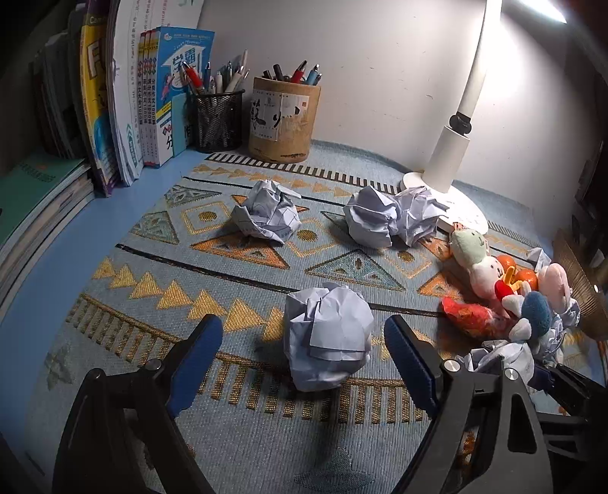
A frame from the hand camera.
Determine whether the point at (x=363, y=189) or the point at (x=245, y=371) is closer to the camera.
Looks like the point at (x=245, y=371).
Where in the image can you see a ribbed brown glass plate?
I don't see the ribbed brown glass plate anywhere in the frame.
